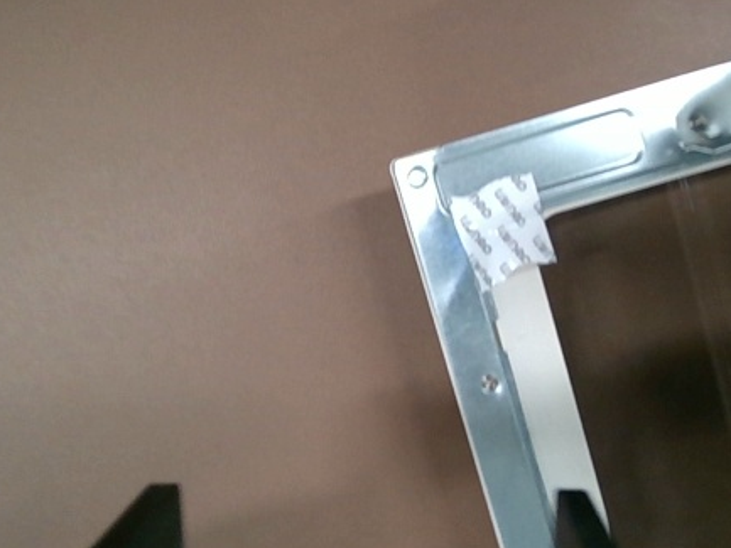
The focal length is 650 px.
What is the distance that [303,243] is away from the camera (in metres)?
0.273

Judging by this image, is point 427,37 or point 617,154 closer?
point 617,154

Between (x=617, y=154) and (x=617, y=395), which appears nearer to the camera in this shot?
(x=617, y=154)

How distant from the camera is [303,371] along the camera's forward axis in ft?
0.904

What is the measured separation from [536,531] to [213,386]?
0.465ft

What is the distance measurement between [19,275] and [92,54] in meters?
0.097

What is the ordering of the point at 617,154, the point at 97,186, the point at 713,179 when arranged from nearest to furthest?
the point at 617,154 → the point at 713,179 → the point at 97,186

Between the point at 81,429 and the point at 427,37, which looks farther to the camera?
the point at 81,429

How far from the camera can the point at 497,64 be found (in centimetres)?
26.1

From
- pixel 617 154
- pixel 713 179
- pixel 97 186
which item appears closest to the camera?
pixel 617 154

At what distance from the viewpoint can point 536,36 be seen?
0.849 ft

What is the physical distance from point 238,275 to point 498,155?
0.390ft

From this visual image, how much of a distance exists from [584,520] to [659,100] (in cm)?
15.8

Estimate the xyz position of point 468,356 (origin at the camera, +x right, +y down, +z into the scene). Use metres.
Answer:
(0.037, 0.029, 0.230)

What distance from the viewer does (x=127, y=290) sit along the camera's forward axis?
11.03 inches

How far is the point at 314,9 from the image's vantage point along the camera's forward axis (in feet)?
0.875

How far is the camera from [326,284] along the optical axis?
0.273m

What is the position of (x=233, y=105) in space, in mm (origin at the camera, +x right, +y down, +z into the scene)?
(-54, -70, 272)

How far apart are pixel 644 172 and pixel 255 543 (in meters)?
0.217

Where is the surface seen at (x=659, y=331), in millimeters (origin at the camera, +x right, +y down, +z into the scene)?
(121, 24, 259)

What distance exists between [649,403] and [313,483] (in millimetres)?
144

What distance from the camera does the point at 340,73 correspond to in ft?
0.877

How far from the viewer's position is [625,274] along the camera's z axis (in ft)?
0.852
